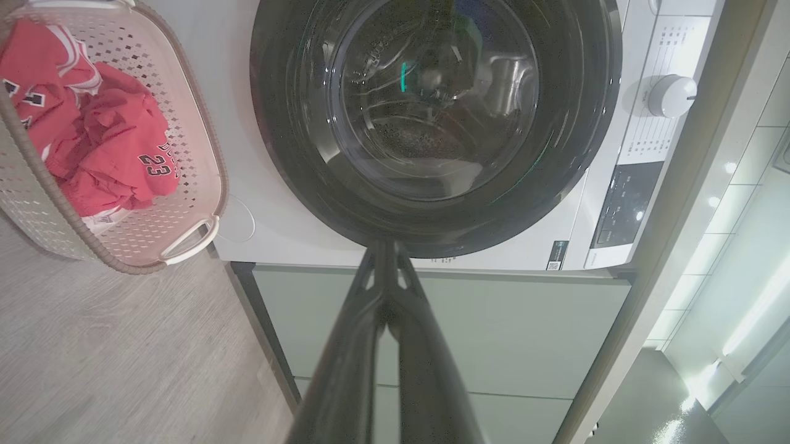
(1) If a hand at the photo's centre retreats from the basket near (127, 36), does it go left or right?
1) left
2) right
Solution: 2
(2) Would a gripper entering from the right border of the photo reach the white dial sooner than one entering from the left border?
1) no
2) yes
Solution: 2
